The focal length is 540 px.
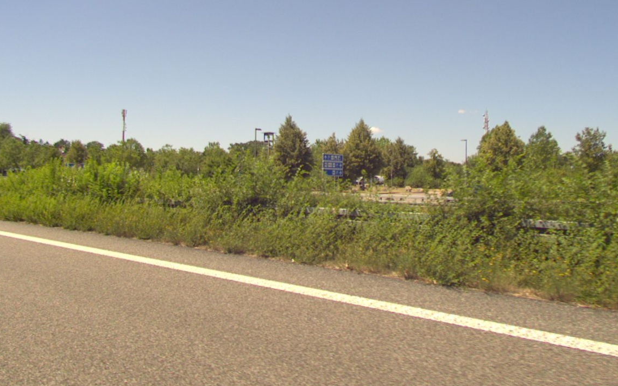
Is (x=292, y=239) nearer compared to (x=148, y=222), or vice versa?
(x=292, y=239)

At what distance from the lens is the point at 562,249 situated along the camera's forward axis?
7081mm

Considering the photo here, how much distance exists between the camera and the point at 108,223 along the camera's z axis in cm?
1272

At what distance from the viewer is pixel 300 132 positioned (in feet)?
214

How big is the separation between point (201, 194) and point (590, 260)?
8.40 m

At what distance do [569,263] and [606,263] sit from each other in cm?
99

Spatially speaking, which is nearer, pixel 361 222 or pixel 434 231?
pixel 434 231

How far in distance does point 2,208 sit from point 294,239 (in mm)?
11892

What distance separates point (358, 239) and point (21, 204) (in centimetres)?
1152

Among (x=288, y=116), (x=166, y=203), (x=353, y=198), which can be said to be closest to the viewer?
(x=353, y=198)

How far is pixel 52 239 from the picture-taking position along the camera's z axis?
1182 centimetres

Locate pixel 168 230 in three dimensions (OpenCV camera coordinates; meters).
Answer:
(-3.03, 0.78, 11.71)

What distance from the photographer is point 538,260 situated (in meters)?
6.99

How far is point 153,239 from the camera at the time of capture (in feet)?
37.4

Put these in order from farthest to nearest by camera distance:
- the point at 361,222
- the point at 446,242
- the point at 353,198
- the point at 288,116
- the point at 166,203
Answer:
the point at 288,116, the point at 166,203, the point at 353,198, the point at 361,222, the point at 446,242

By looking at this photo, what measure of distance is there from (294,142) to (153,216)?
169 feet

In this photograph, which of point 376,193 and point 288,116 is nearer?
point 376,193

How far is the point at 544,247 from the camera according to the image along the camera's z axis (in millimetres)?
7313

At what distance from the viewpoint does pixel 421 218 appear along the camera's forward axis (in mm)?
8553

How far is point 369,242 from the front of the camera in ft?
30.3

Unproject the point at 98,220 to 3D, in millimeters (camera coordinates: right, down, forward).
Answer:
(-4970, 617, 12771)

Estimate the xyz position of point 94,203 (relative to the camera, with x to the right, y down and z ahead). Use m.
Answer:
(-5.45, 0.26, 13.69)

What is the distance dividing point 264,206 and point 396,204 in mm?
2890
